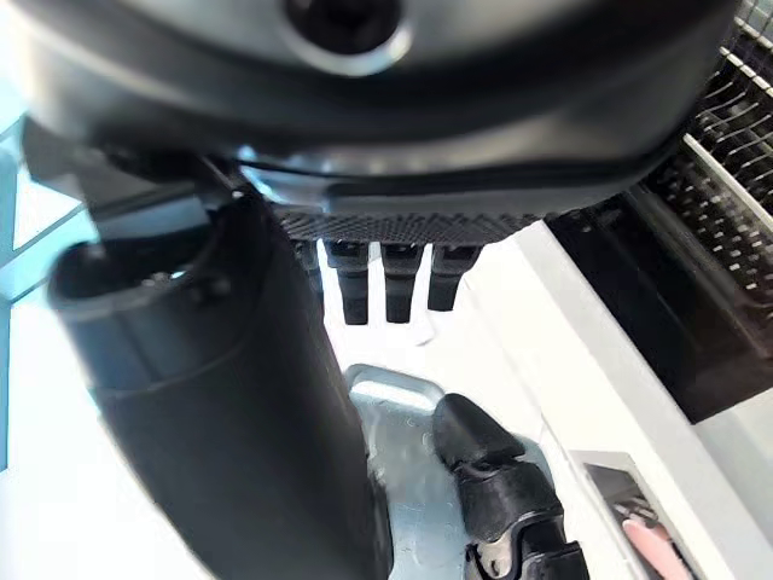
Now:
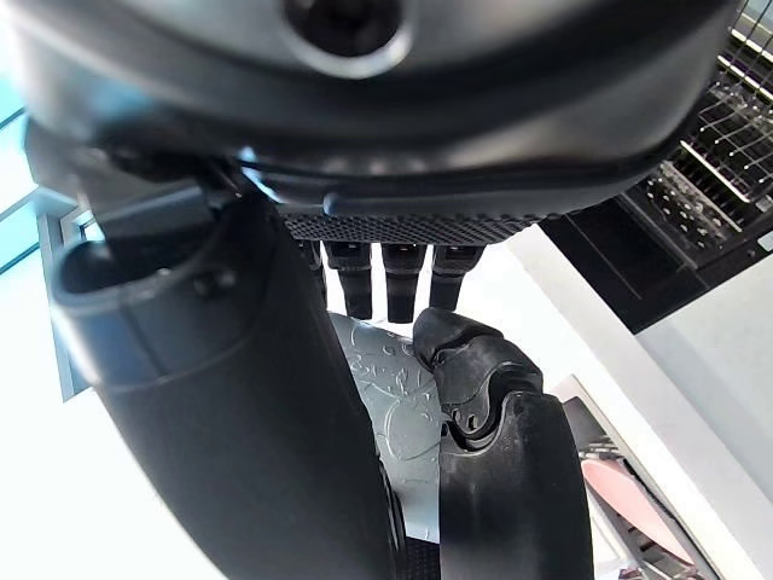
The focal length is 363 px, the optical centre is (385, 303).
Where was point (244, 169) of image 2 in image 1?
on the gripper
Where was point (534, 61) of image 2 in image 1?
on the gripper
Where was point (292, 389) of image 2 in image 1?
on the gripper
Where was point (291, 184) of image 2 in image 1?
on the gripper
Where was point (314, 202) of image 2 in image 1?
on the gripper
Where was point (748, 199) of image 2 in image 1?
out of view
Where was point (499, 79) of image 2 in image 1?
on the gripper
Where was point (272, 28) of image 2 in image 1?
on the gripper
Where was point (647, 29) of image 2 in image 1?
on the gripper
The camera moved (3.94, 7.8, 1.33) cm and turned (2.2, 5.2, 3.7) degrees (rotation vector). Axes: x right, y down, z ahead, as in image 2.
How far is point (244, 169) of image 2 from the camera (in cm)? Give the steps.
Same point in image 1: it moves with the camera, so can't triangulate
Depth by eye ≈ 5.0 cm
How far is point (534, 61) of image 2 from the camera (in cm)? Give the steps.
Same point in image 1: it moves with the camera, so can't triangulate
Depth by eye ≈ 4.2 cm
